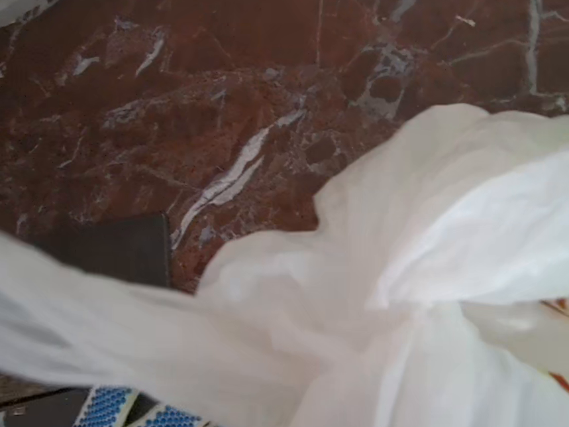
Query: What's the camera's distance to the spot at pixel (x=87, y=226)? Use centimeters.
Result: Roughly 35.3 centimeters.
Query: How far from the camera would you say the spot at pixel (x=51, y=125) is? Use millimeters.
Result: 381 millimeters, roughly.
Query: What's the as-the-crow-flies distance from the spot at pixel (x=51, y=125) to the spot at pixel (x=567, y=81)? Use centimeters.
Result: They're about 36.4 centimeters apart.
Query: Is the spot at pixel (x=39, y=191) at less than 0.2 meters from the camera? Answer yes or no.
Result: No.
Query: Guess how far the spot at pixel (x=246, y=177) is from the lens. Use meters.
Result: The camera is 0.304 meters from the spot at pixel (x=246, y=177).
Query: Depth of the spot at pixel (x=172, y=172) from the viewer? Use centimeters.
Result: I'd say 32.9 centimeters.
